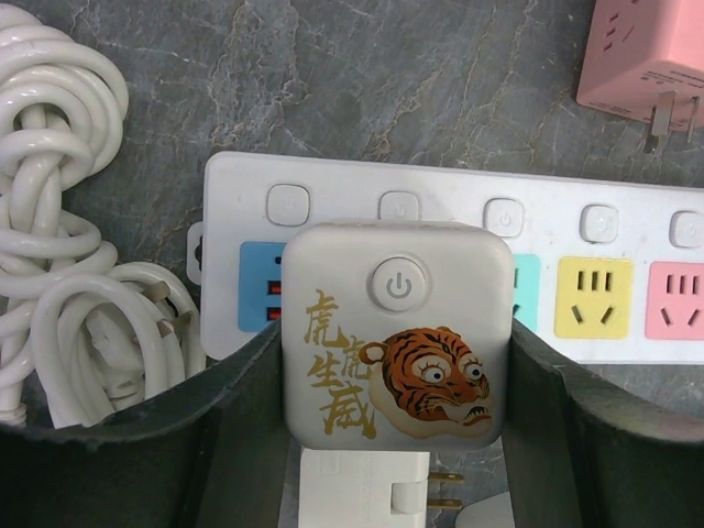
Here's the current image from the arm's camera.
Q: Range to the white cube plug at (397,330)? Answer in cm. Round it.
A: 11 cm
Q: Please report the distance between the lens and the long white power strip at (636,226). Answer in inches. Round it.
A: 7 in
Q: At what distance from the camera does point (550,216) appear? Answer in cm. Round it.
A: 18 cm
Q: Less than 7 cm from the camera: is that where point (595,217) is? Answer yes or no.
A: no
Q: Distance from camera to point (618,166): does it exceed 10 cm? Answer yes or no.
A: yes
